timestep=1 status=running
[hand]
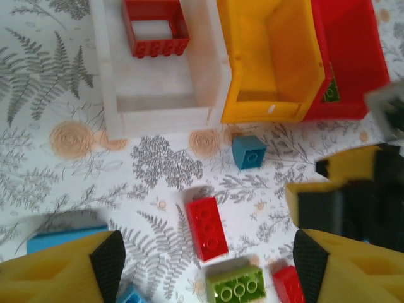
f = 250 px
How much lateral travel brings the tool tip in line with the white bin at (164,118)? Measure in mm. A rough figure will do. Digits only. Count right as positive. -43
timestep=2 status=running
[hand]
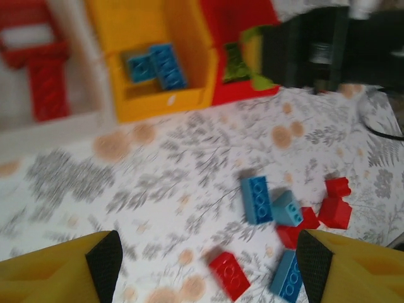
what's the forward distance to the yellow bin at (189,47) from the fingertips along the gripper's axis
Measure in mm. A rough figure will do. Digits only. 269
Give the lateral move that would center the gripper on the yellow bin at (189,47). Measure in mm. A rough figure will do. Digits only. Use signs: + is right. -21
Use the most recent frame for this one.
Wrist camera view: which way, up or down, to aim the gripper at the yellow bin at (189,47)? up
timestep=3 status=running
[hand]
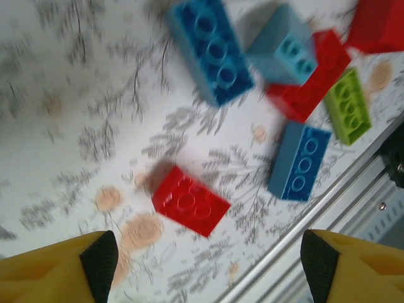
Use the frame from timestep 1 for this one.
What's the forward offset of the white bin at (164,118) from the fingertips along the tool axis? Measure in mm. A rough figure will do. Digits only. 169
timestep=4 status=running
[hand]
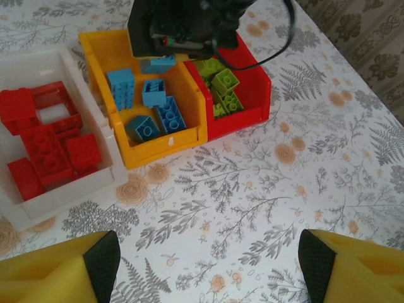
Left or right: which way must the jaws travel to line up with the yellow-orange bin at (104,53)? left
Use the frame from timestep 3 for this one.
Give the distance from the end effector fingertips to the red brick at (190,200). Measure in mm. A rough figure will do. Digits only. 78
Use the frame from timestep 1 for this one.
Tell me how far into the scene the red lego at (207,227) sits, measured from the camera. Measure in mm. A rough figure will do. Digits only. 268
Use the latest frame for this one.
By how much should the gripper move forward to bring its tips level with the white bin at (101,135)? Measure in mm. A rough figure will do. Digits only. 183
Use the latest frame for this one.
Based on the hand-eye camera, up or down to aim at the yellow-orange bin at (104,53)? up
